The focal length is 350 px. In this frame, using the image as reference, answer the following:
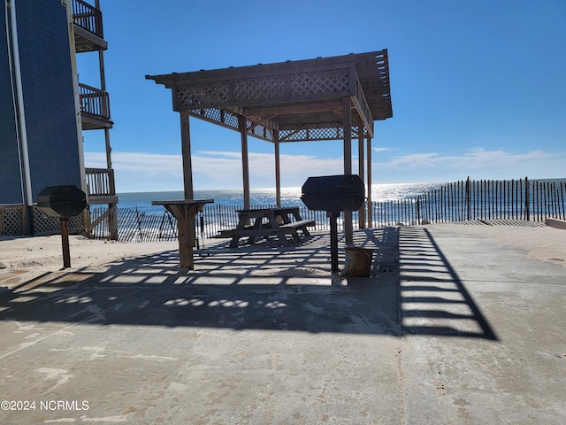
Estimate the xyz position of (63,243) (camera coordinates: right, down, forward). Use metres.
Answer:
(-3.53, 0.50, 5.55)

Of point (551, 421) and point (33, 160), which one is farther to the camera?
point (33, 160)

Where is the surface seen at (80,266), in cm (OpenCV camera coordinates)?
(-346, 91, 588)

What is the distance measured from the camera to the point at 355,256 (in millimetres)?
4488

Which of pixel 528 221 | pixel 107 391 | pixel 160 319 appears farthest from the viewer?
pixel 528 221

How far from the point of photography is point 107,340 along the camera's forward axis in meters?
2.66

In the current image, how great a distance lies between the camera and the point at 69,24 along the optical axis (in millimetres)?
12398

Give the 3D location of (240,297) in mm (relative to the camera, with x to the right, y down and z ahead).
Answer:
(-448, 910, 3684)

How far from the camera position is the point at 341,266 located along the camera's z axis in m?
5.02

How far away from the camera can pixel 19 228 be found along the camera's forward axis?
11.1 metres

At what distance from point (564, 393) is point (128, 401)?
7.43ft

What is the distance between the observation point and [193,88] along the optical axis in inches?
299

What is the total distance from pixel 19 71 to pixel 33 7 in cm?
230

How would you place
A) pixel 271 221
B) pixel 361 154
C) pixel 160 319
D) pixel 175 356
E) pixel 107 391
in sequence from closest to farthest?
1. pixel 107 391
2. pixel 175 356
3. pixel 160 319
4. pixel 271 221
5. pixel 361 154

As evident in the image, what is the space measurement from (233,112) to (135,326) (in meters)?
7.62

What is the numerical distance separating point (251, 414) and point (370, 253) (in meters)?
3.19

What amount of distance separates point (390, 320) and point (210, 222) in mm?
21748

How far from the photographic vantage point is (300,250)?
705 centimetres

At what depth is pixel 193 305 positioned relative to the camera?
11.4ft

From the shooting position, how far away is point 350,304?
132 inches

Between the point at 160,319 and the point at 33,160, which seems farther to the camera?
the point at 33,160

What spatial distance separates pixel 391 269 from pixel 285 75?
441cm

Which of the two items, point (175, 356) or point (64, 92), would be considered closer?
point (175, 356)
